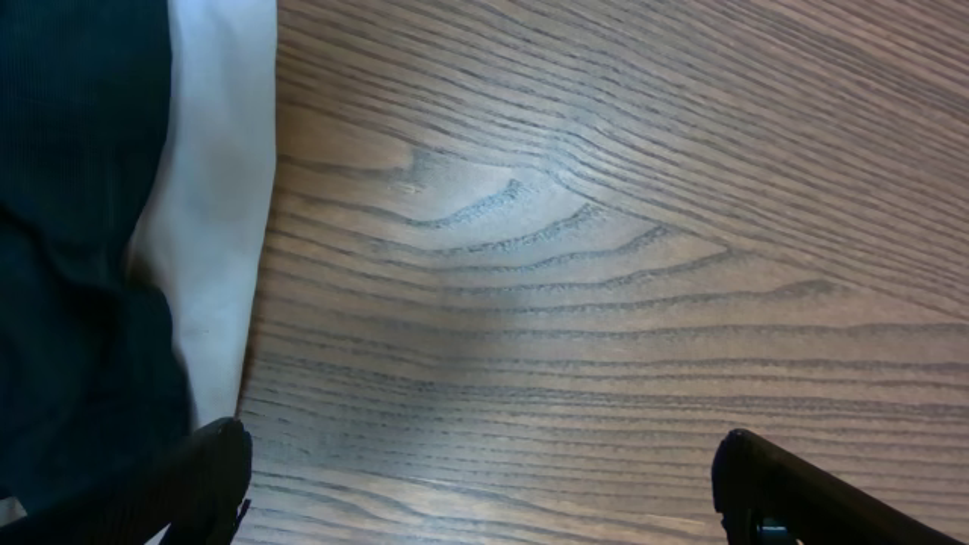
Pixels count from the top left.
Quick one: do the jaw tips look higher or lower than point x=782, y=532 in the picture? Higher
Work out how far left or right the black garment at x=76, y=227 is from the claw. Left by 10.4cm
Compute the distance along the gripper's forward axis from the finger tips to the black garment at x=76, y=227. 4.6cm
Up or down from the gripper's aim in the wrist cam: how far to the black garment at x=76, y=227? Up by 2.8cm
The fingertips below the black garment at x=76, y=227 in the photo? Yes
